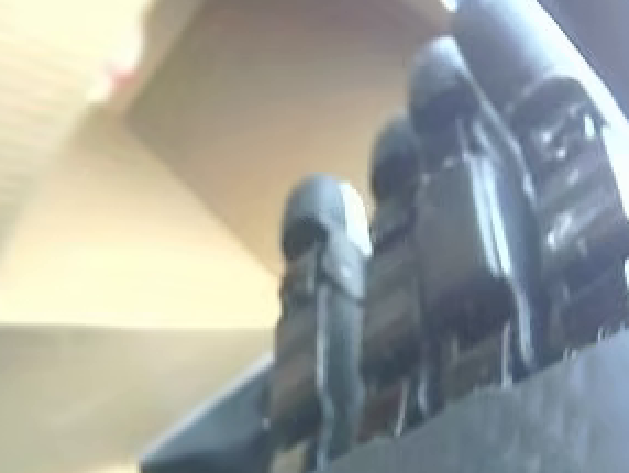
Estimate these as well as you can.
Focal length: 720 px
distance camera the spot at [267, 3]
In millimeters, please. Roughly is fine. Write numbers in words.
three hundred eighty-seven millimetres
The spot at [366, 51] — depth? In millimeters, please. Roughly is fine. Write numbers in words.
three hundred fifty-four millimetres
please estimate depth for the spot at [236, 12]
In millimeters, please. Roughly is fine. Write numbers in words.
three hundred ninety-six millimetres
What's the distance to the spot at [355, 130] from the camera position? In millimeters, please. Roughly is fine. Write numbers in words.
three hundred fifty-two millimetres
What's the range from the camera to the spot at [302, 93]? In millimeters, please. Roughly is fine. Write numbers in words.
three hundred sixty-nine millimetres
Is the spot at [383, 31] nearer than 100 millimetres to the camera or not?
no
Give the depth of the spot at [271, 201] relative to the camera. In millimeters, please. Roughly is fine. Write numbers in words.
three hundred sixty-seven millimetres
